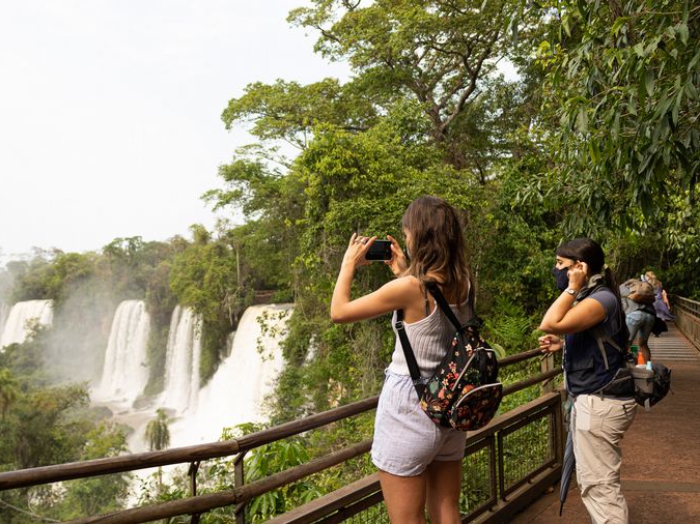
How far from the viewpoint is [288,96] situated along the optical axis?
20507 millimetres

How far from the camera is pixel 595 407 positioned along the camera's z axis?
8.67ft

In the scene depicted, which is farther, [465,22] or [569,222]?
[465,22]

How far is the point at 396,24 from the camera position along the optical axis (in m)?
17.5

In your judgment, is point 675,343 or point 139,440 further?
point 139,440

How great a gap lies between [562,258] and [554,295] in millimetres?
12306

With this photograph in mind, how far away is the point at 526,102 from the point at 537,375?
1581 centimetres

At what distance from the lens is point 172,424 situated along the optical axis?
92.6ft

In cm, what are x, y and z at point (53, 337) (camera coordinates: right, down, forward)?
(-2122, 538, 4477)

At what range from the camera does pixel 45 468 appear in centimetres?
155

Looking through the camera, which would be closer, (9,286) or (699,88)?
(699,88)

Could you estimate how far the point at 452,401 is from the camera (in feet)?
5.81

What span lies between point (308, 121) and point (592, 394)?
1870 cm

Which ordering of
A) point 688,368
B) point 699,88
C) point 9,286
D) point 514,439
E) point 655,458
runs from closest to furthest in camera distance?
point 699,88 → point 514,439 → point 655,458 → point 688,368 → point 9,286

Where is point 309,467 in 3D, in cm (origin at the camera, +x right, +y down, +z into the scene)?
(-14, 74, 224)

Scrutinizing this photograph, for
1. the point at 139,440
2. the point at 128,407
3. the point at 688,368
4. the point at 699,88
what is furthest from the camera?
the point at 128,407

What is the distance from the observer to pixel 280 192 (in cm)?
2223

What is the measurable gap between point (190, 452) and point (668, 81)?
3.85 metres

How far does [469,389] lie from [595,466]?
3.98ft

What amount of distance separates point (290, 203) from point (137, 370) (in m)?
21.1

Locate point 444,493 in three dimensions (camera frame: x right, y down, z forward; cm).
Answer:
(30, 74, 199)

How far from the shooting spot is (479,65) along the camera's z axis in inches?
702

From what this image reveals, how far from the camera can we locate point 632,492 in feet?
13.5
